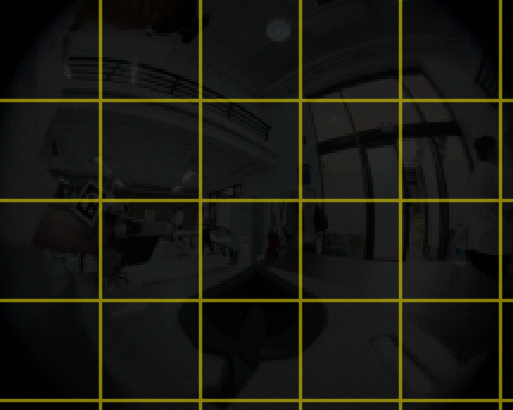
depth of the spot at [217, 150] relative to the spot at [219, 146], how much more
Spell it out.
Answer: two feet
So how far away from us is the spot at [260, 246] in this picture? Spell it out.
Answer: ten feet
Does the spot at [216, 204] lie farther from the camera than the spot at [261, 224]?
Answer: yep
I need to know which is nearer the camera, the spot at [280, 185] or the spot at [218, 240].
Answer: the spot at [280, 185]
